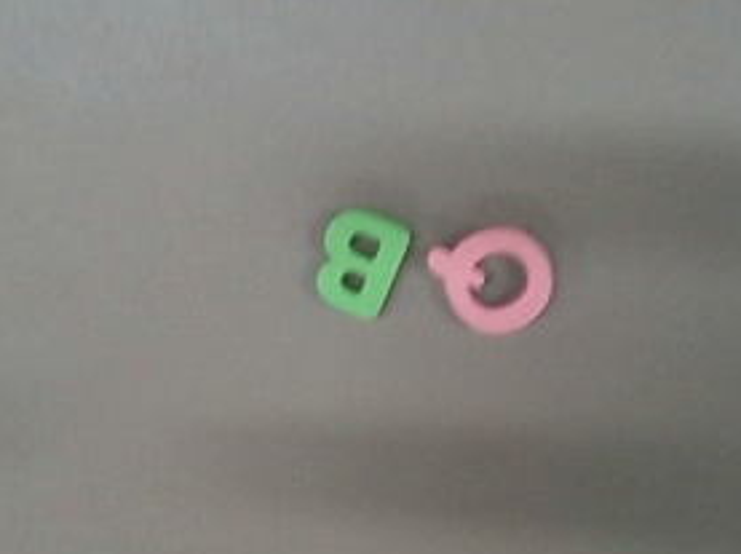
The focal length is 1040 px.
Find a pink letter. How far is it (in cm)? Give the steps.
Pixel: (461, 271)
Opposite edges: (448, 300), (550, 260)
Apparent size = sqrt((550 - 448)**2 + (300 - 260)**2) = 110 px
Actual size ~ 3.3 cm
Distance from the camera = focal length * actual size / apparent size = 1040 * 3.3 / 110 = 31.2 cm
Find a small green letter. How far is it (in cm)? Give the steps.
Pixel: (365, 244)
Opposite edges: (337, 309), (378, 215)
Apparent size = sqrt((378 - 337)**2 + (309 - 215)**2) = 103 px
Actual size ~ 3.2 cm
Distance from the camera = focal length * actual size / apparent size = 1040 * 3.2 / 103 = 32.3 cm
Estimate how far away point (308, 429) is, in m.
0.35
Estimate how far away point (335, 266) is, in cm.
32.2
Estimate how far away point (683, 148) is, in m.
0.31
